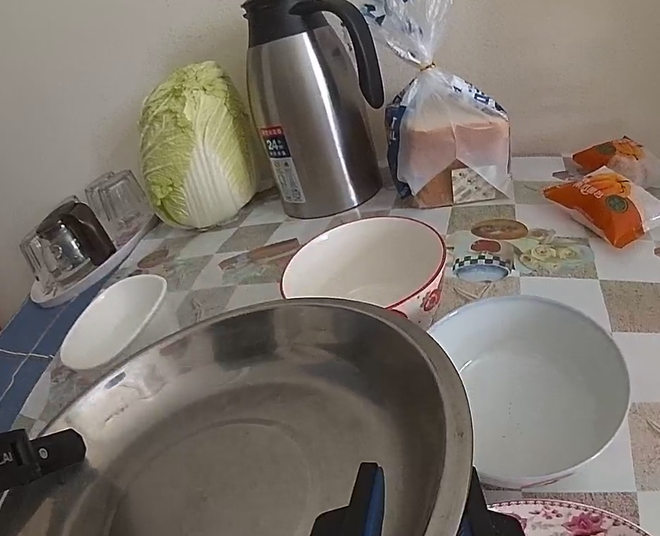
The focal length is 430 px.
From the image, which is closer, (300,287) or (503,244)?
(300,287)

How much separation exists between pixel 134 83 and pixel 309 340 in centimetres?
64.3

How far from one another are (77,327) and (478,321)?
35.2 cm

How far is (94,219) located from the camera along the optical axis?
22.26 inches

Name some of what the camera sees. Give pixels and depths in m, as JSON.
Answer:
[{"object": "pale blue bowl", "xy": [538, 396], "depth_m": 0.214}, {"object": "red-rimmed bowl", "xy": [366, 266], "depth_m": 0.353}, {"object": "large steel plate", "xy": [209, 466], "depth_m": 0.180}, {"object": "cabbage", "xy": [195, 150], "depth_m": 0.484}, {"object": "bread bag", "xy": [447, 143], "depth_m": 0.390}, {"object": "steel thermos jug", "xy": [314, 108], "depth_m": 0.444}]

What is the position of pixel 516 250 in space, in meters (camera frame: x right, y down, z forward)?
(0.162, -0.020, 0.356)

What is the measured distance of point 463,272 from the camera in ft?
1.15

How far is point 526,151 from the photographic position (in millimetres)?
520

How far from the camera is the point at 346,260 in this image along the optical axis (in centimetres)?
34.6

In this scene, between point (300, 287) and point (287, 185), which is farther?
point (287, 185)

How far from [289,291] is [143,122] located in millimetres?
346

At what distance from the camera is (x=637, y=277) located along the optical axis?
0.948 ft

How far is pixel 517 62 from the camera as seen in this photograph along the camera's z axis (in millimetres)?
462

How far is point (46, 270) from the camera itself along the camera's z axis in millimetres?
659

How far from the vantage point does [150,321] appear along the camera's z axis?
0.32 metres

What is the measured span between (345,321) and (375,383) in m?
0.03

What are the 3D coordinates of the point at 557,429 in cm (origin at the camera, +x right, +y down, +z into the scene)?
(12.2, 8.4, 19.6)

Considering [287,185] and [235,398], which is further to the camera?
[287,185]
